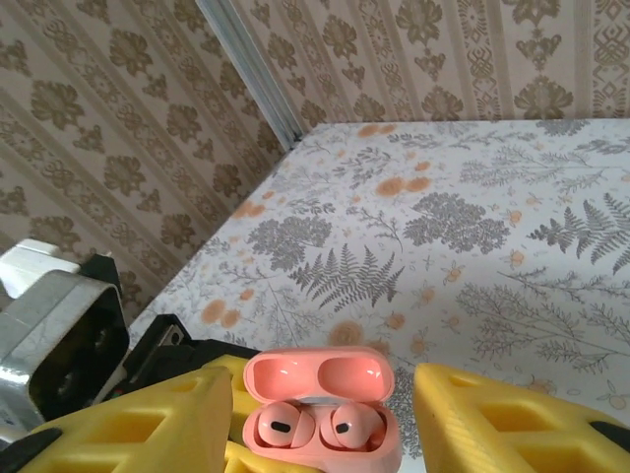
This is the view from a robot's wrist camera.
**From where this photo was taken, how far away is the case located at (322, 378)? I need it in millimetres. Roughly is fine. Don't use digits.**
one hundred forty-eight millimetres

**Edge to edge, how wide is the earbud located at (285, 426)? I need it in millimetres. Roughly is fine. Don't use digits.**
twenty-one millimetres

